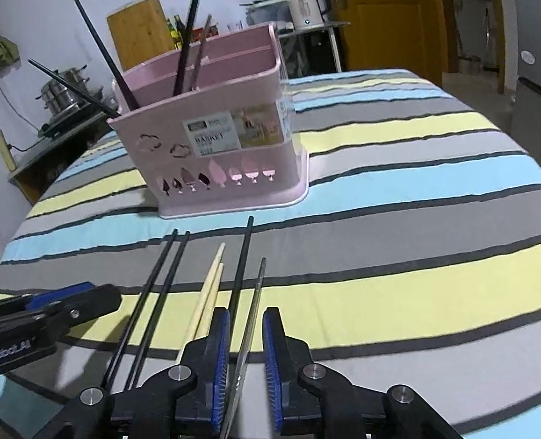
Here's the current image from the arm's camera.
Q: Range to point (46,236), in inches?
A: Estimated at 12.2 inches.
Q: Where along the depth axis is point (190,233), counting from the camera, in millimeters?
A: About 237 millimeters from the camera.
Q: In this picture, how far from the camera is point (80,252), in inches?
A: It's 10.2 inches away.
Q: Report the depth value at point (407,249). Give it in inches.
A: Close to 6.8 inches.
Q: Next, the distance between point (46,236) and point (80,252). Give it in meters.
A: Estimated: 0.119 meters.
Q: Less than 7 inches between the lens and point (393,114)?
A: No
